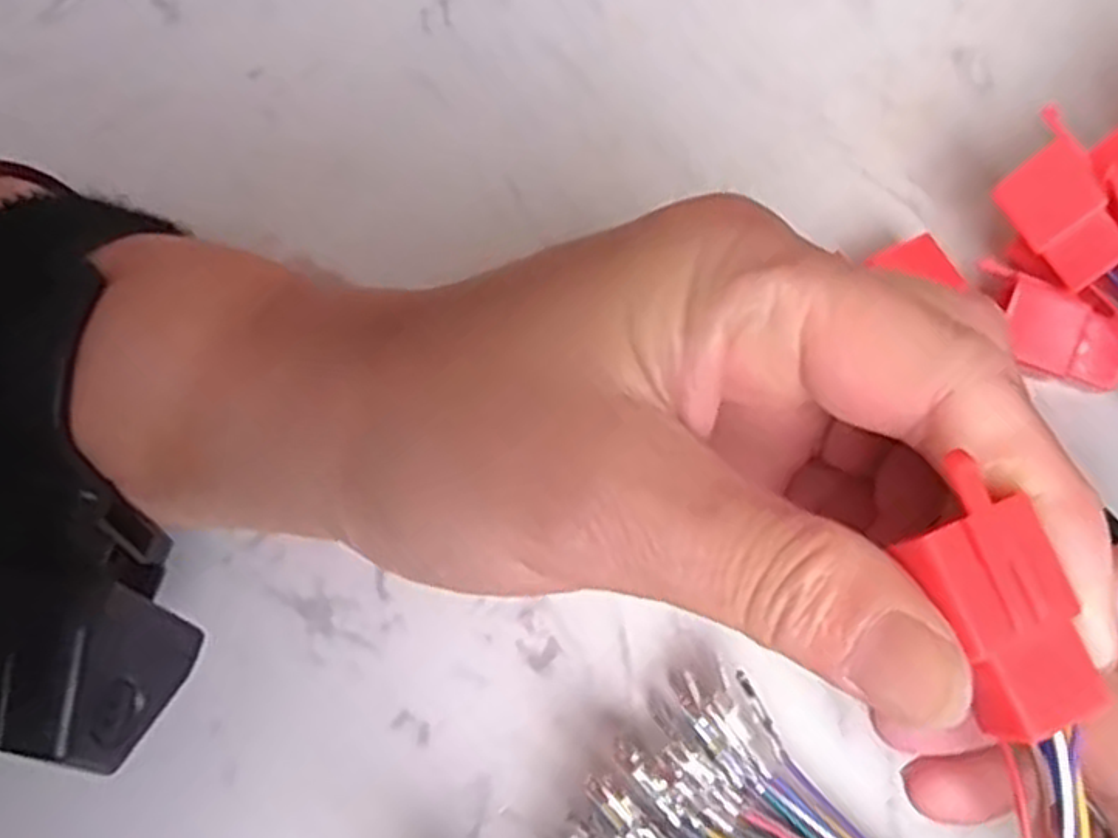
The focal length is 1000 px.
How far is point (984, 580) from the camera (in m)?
0.13
